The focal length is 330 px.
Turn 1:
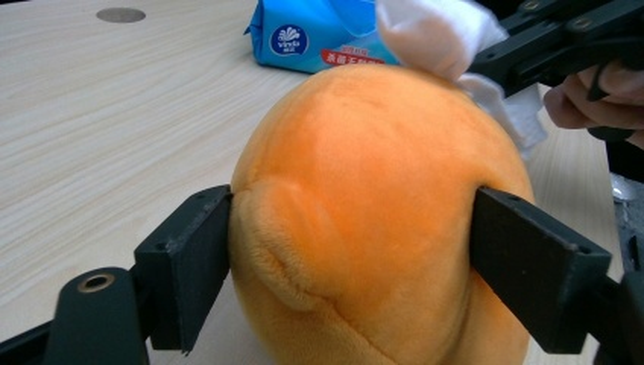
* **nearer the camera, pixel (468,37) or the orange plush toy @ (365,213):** the orange plush toy @ (365,213)
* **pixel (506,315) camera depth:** 90 millimetres
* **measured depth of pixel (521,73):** 128 millimetres
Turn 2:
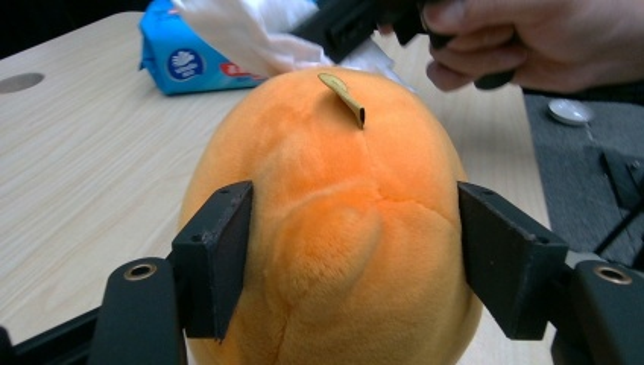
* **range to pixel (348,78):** 103 millimetres
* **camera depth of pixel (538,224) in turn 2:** 72 millimetres
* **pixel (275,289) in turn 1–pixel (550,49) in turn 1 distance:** 139 millimetres
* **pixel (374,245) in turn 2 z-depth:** 76 millimetres
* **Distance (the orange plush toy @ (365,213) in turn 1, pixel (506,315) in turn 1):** 50 millimetres
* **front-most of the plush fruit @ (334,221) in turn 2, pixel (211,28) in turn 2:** the plush fruit @ (334,221) in turn 2
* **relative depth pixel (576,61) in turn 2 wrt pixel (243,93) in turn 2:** -142 millimetres
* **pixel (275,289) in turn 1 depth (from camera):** 78 millimetres
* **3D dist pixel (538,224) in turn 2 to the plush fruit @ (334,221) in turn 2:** 45 millimetres
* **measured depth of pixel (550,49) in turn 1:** 131 millimetres
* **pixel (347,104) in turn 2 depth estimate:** 91 millimetres
